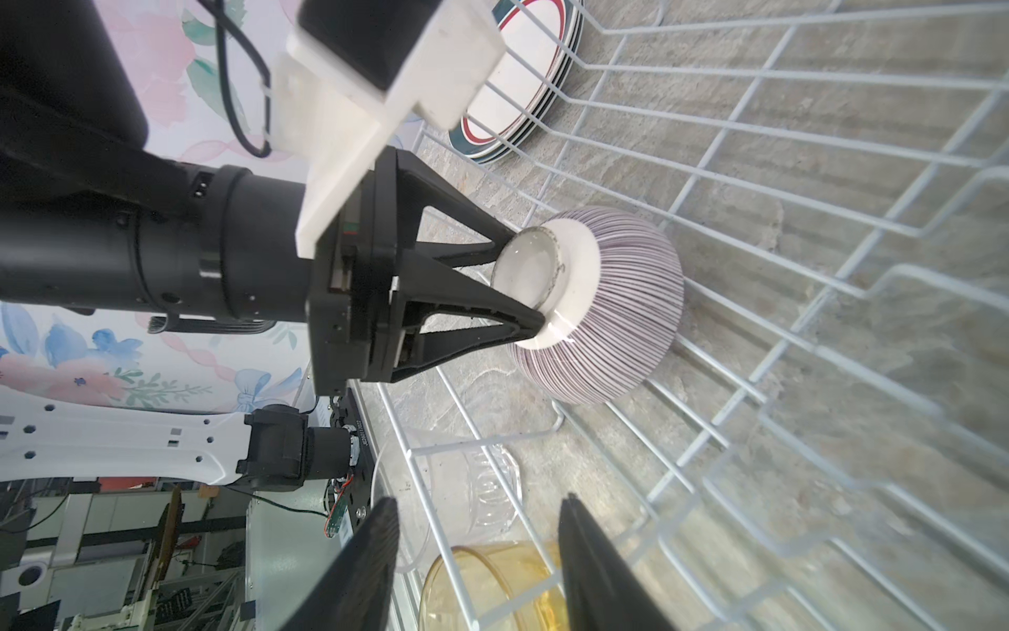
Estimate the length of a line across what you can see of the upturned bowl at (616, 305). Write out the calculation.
Actual size ≈ 9.4 cm
Edge pixels: (567, 211), (621, 395)
Size in the image = √((621 − 567)² + (395 − 211)²) = 192 px
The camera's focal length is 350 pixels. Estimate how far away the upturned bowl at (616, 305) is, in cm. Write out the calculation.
Depth = focal length × actual size / size in the image = 350 × 9.4 / 192 = 17.1 cm
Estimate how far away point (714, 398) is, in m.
0.189
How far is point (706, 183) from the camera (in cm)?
21.4
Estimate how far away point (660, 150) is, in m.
0.241
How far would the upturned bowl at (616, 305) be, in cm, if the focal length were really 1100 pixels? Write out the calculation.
Depth = focal length × actual size / size in the image = 1100 × 9.4 / 192 = 53.9 cm
